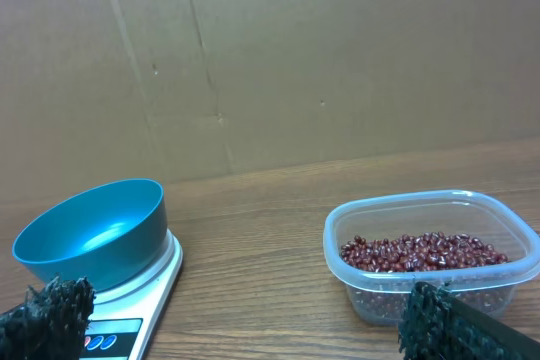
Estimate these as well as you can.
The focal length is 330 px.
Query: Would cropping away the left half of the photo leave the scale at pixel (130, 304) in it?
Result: no
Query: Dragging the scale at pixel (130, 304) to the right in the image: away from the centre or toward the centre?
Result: toward the centre
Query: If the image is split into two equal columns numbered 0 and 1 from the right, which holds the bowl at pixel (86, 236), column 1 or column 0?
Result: column 1
